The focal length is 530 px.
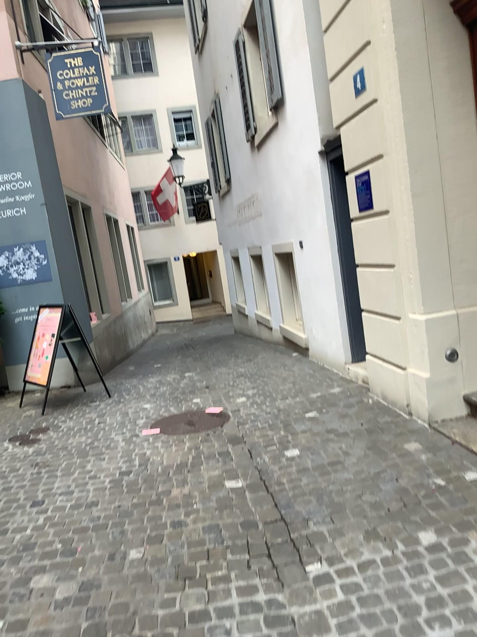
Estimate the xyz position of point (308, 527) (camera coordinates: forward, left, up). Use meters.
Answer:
(2.64, -0.35, -1.08)

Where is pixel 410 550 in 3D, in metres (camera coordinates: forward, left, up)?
(2.35, -0.77, -1.06)

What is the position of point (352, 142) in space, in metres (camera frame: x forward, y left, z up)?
(4.01, -0.87, 1.28)

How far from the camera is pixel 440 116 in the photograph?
11.2 feet

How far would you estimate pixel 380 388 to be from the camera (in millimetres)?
4215

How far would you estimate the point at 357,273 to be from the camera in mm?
4371

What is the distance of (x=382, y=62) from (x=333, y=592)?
10.2ft

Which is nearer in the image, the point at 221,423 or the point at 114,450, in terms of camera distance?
the point at 114,450

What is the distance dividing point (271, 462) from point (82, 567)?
4.50 ft

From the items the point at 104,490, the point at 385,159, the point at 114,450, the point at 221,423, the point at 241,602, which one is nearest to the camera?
the point at 241,602

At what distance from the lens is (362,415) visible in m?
4.00

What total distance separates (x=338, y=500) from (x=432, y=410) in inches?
45.5

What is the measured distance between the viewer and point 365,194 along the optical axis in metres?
3.98

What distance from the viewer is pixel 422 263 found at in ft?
11.6

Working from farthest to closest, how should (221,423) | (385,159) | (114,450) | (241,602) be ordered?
1. (221,423)
2. (114,450)
3. (385,159)
4. (241,602)

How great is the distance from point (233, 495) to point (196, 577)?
763 mm

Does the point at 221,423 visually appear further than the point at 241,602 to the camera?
Yes

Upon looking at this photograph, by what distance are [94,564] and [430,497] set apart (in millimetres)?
1706

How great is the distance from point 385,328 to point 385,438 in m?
0.84

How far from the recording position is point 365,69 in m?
3.66

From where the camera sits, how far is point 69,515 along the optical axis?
3041mm

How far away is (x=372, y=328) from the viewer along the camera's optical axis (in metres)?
4.20
